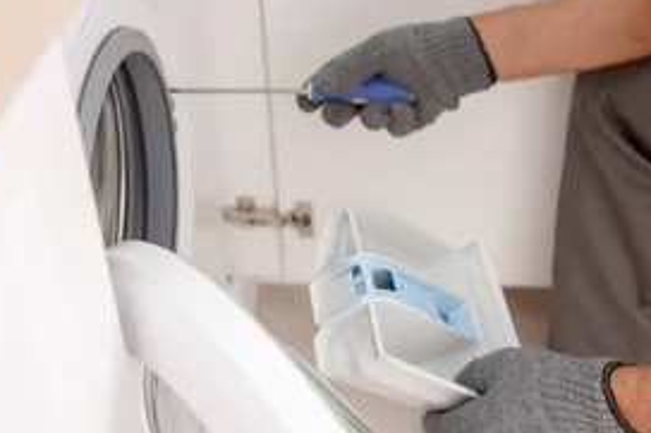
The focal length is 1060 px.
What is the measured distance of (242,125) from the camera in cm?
147

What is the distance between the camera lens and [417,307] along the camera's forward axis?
3.20 feet

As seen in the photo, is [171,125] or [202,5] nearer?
[171,125]

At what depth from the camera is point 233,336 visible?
576mm

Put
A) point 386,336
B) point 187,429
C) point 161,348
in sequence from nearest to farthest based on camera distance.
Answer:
point 161,348 → point 187,429 → point 386,336

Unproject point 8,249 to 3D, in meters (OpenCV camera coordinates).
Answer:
(-0.14, 0.01, 0.48)

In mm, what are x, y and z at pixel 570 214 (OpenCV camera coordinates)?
(326, -3, 1398)

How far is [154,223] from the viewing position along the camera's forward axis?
44.8 inches

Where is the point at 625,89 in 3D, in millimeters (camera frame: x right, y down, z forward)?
(364, -153, 1259)

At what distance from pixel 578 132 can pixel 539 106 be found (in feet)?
0.27

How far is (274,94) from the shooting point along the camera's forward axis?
143 centimetres

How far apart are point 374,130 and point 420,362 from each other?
0.45 meters

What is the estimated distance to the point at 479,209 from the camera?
153cm

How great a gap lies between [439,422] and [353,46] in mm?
556

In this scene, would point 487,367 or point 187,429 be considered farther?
point 487,367

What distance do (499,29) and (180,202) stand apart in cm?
43

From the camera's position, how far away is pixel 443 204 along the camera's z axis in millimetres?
1531

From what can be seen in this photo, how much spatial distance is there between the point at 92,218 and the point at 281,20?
82 cm

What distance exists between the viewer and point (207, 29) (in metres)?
1.36

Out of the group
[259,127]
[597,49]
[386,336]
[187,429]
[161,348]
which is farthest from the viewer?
[259,127]

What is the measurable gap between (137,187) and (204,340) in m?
0.57

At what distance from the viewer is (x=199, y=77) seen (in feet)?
4.36

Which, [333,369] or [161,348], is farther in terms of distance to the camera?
[333,369]
